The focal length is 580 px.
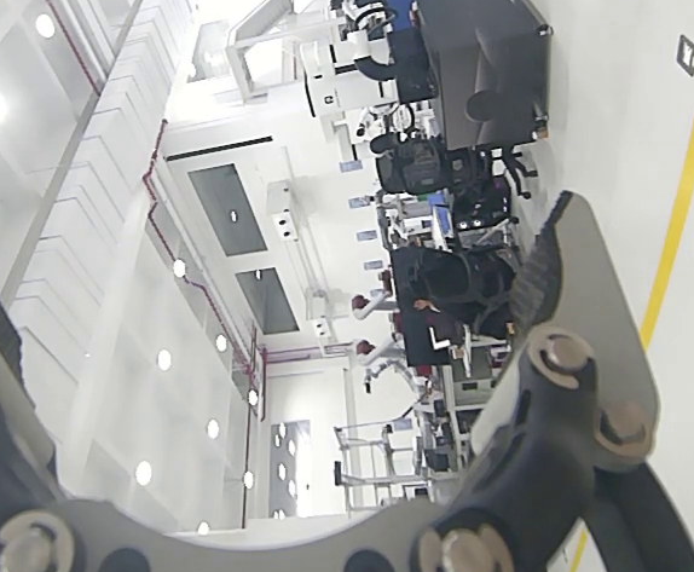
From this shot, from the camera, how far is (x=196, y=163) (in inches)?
289.70

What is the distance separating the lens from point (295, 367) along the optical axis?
840.5cm

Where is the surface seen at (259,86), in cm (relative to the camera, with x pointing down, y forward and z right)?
(-254.8, 714.0, -110.3)

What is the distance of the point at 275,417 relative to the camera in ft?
26.768

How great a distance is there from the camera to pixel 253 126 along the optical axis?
7165 millimetres

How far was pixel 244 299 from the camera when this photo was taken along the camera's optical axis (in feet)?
27.685

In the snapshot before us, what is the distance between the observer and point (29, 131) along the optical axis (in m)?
5.048

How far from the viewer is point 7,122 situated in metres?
4.744

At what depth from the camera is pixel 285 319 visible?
8.597 metres

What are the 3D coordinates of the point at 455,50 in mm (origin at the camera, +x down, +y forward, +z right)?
(-1311, 3179, 622)

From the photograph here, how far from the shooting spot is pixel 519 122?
3.329 meters
